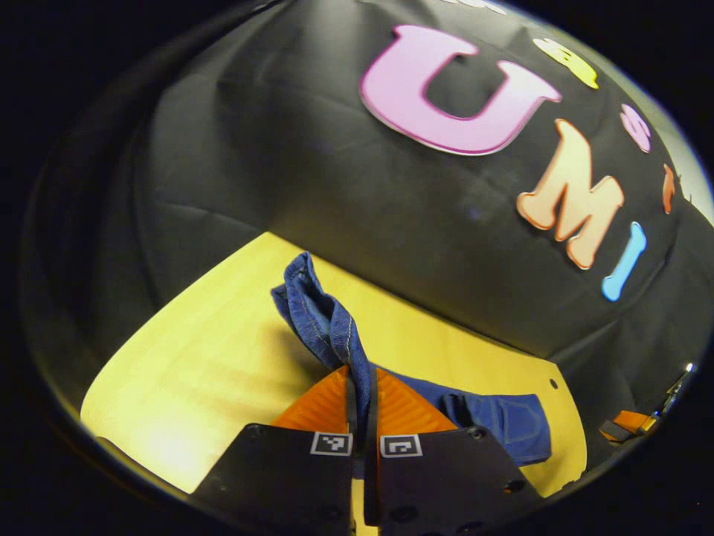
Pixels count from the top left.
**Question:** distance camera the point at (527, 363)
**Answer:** The point at (527, 363) sits about 0.515 meters away.

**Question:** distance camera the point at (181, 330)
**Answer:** The point at (181, 330) sits about 0.233 meters away.

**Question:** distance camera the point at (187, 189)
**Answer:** The point at (187, 189) sits about 0.403 meters away.

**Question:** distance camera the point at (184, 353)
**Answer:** The point at (184, 353) sits about 0.211 meters away.

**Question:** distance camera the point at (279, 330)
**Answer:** The point at (279, 330) sits about 0.314 meters away.

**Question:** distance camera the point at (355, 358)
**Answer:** The point at (355, 358) sits about 0.128 meters away.

